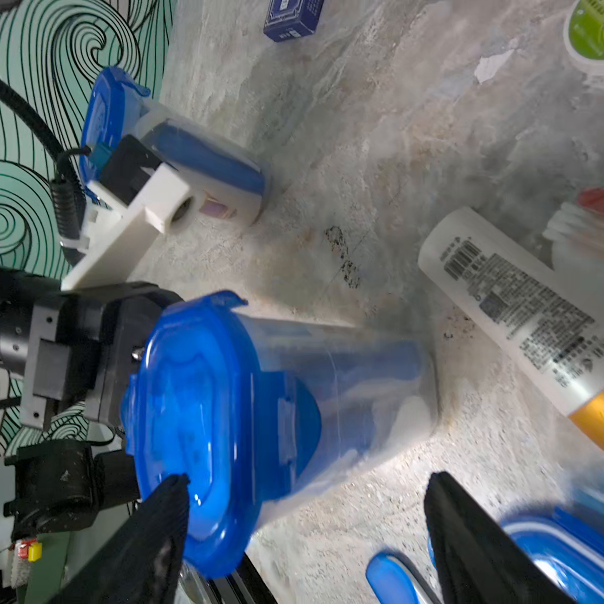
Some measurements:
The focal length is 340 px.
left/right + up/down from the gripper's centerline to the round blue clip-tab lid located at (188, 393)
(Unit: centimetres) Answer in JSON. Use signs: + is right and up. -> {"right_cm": -4.1, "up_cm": 0.5}
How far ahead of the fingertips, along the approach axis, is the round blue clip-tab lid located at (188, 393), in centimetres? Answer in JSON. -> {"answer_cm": 3.2}
